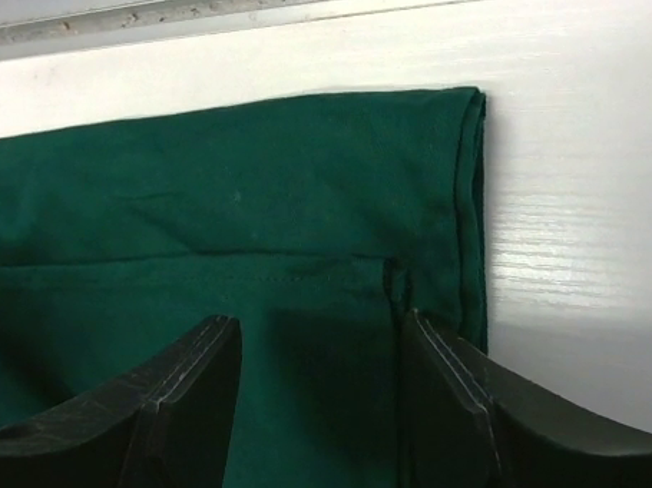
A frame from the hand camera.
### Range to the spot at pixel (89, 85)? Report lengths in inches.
8.4

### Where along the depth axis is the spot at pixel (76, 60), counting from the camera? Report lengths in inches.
8.6

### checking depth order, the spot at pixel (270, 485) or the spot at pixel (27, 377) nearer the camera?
spot at pixel (270, 485)

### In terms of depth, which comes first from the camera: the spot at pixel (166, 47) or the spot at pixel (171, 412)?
spot at pixel (171, 412)

